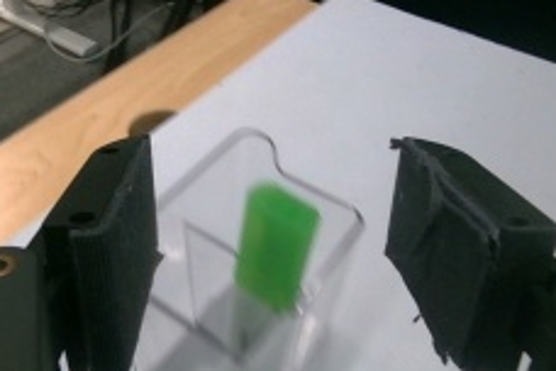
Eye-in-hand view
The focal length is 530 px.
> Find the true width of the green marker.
2.4 cm
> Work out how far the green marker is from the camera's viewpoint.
16.8 cm
